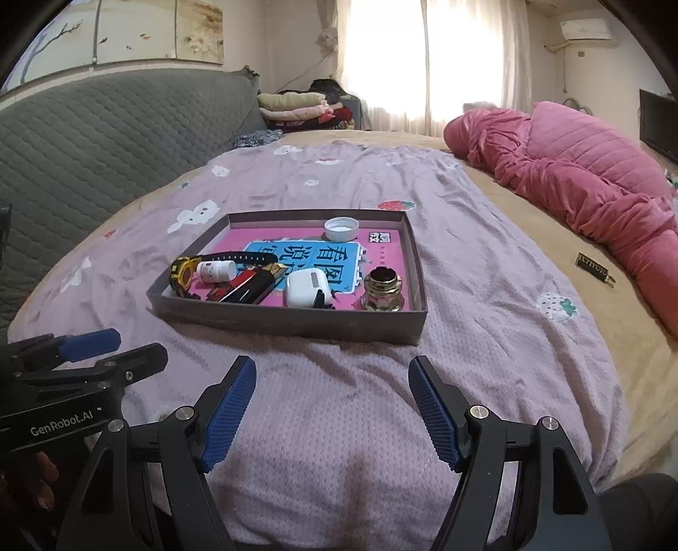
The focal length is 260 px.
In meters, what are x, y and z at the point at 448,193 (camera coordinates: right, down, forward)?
(0.266, -0.226, 0.537)

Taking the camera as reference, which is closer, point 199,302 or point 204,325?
point 199,302

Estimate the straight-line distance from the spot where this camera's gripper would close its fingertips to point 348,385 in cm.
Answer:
8.9

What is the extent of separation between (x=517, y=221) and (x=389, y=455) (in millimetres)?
555

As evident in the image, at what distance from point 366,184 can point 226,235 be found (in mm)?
349

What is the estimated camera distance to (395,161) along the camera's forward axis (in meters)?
0.755

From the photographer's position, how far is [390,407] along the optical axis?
0.188 meters

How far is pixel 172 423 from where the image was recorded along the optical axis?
2.53 inches

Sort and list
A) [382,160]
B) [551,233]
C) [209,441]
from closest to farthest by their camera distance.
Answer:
[209,441] < [551,233] < [382,160]

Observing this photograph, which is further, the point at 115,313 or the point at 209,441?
the point at 115,313

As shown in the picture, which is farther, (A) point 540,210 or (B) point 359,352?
(A) point 540,210

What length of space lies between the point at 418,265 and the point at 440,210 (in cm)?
26.2

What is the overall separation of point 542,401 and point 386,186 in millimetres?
544

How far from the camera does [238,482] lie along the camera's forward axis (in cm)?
14.0

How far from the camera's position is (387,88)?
2129 millimetres

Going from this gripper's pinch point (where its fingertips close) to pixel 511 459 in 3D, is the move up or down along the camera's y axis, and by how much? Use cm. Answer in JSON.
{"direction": "down", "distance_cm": 2.0}

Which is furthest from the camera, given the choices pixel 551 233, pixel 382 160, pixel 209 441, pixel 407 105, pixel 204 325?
pixel 407 105

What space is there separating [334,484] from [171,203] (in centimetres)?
70.7

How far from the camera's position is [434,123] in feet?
7.360

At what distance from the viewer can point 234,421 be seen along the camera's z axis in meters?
0.086

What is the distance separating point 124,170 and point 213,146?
61.2 cm

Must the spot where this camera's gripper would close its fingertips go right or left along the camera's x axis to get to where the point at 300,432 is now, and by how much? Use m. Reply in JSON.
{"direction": "left", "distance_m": 0.026}

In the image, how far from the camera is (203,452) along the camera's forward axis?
2.30 inches

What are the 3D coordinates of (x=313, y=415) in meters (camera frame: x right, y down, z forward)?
(-0.016, 0.096, 0.185)

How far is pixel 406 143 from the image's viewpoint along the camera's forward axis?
3.730ft

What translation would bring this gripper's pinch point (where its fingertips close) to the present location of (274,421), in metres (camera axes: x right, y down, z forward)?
(-0.047, 0.063, 0.050)

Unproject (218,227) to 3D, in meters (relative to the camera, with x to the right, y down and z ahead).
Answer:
(-0.196, -0.106, 0.402)
